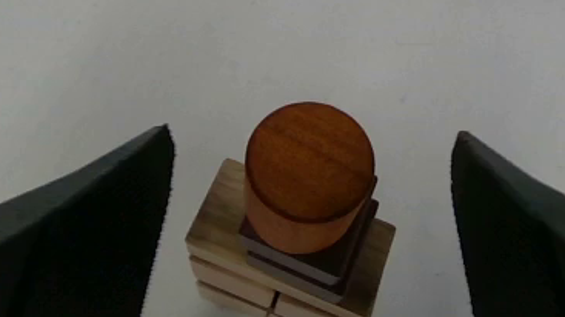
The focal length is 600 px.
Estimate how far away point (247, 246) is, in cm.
16.4
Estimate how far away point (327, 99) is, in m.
0.311
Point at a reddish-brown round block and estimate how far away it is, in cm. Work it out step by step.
Pixel: (308, 153)
Edge pixels: (310, 103), (310, 251)
Apparent size = 251 - 103 = 148 px
True size: about 3.7 cm
Distance = focal length * true size / apparent size = 600 * 3.7 / 148 = 15.0 cm
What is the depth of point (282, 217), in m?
0.138
